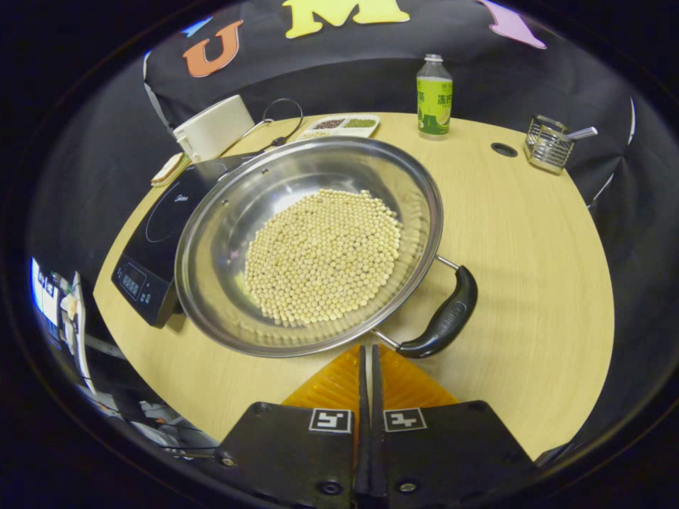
farther of the surface at 325,200 and the surface at 399,105 = The surface at 399,105.
nearer the camera, the surface at 242,275 or the surface at 514,140 = The surface at 242,275.
viewer distance to the surface at 316,251 = 23 centimeters.
direct distance the surface at 242,275–the surface at 316,251 = 9 centimeters.
the surface at 468,218 depth value = 25 centimeters.
distance camera to the surface at 194,229 = 23 centimeters.
